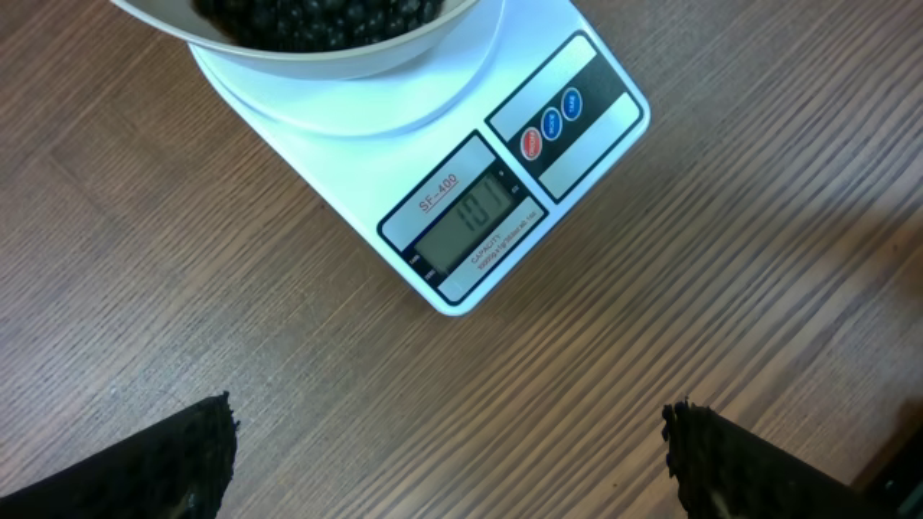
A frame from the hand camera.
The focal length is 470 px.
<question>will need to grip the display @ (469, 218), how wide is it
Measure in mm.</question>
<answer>I'd put it at 21 mm.</answer>
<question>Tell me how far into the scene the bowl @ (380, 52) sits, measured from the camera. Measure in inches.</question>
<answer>That's 5 in.</answer>
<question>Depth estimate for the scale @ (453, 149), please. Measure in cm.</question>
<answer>Around 22 cm.</answer>
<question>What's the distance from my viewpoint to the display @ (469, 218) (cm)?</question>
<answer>23 cm from the camera.</answer>
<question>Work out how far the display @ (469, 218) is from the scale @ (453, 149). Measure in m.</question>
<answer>My estimate is 0.03 m.</answer>
